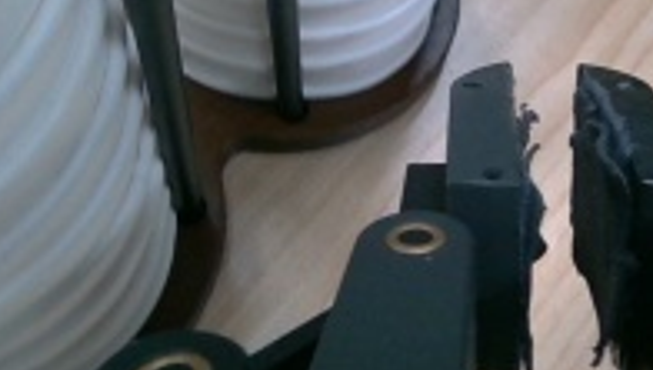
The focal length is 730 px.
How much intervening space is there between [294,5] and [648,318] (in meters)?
0.102

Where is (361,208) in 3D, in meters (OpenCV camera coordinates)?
(0.010, 0.006, 0.206)

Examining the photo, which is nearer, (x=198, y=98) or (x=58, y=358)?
(x=58, y=358)

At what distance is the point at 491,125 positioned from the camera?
86mm

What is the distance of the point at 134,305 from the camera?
0.169m

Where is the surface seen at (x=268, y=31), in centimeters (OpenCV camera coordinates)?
(-1.3, -3.6, 17.1)

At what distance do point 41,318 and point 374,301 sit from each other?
0.294 ft

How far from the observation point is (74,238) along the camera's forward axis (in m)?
0.128

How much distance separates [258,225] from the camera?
0.203 m

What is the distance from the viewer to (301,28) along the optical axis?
169 millimetres

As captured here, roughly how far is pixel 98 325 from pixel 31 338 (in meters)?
0.019

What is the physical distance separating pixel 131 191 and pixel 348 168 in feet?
0.254

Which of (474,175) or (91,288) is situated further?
(91,288)

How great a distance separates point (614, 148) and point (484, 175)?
0.017m

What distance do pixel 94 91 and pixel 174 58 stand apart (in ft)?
0.062

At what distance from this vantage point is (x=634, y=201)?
2.94 inches

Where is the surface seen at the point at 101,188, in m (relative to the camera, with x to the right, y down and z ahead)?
(-0.036, 0.000, 0.129)

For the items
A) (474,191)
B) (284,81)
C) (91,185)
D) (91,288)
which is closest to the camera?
(474,191)

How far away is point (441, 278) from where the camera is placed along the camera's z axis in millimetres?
68

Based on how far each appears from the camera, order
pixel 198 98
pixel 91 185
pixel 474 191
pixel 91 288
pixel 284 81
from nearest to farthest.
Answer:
1. pixel 474 191
2. pixel 91 185
3. pixel 91 288
4. pixel 284 81
5. pixel 198 98

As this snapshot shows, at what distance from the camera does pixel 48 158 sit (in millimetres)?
108

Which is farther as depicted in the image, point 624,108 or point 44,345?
point 44,345

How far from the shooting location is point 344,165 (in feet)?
0.689
